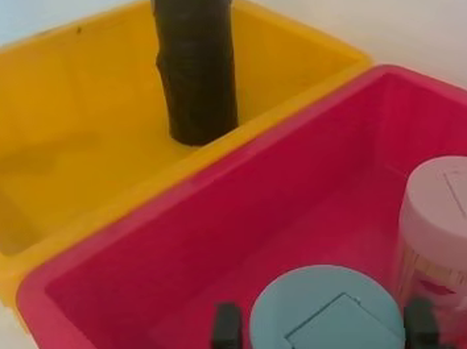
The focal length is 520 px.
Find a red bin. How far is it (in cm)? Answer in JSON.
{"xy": [128, 268], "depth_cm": 22.2}
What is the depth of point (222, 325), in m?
0.16
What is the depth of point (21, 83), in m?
0.33
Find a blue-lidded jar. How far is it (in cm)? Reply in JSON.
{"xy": [326, 340], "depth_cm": 16.0}
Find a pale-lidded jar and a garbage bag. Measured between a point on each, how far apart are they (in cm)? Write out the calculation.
Pale-lidded jar: pixel (462, 228), depth: about 20.2 cm
Garbage bag: pixel (189, 4), depth: about 29.1 cm
Gap across the image: about 17.4 cm
Depth gap = 29.1 - 20.2 = 8.9 cm
Straight-line distance = sqrt(gap across the image^2 + depth gap^2) = sqrt(17.4^2 + 8.9^2) = 19.5 cm
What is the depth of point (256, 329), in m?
0.16
